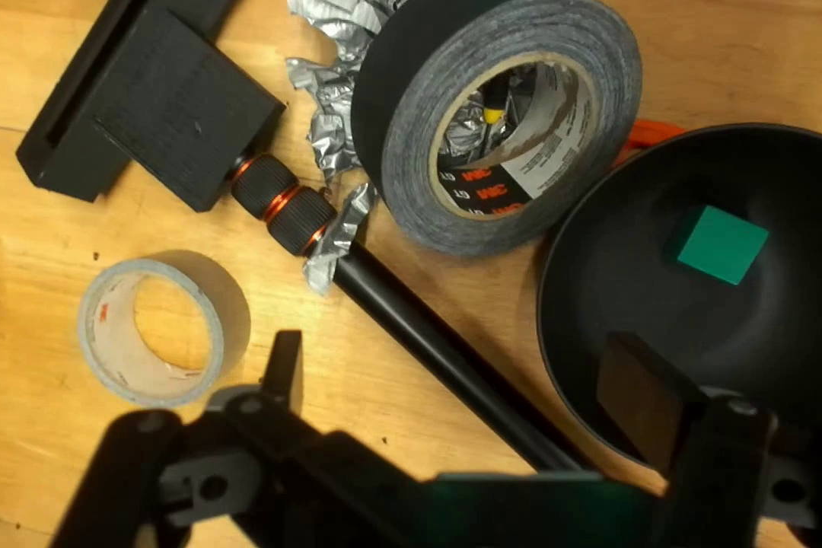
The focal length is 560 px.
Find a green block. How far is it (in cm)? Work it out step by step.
Position in the image: (718, 242)
Opposite edges: (704, 273), (729, 215)
Apparent size = √((729 − 704)² + (273 − 215)²) = 63 px
Physical size ≈ 3.2 cm
Depth = focal length × physical size / apparent size = 560 × 3.2 / 63 = 28.4 cm
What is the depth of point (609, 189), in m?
0.286
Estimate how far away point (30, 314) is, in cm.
41.4
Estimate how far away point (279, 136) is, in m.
0.355
